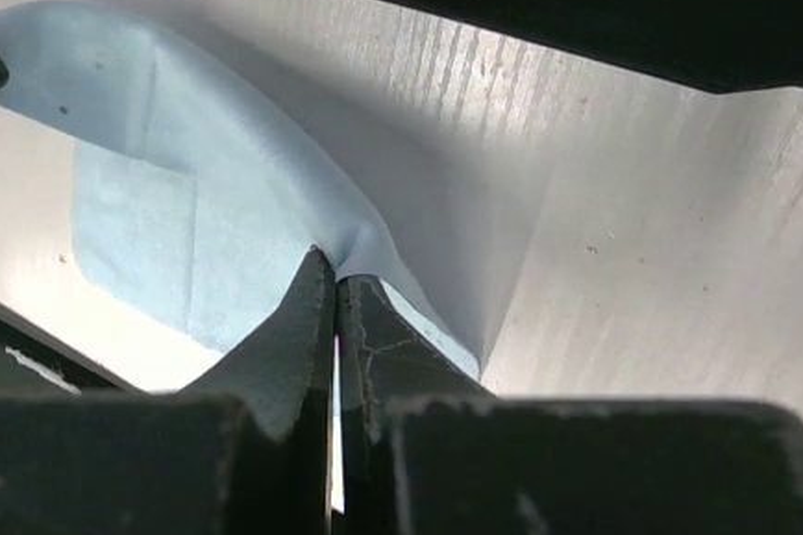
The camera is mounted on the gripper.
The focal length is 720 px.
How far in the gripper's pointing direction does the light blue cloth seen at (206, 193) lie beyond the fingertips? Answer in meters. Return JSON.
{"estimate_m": 0.044}
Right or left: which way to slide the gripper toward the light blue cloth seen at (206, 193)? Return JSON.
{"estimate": "left"}
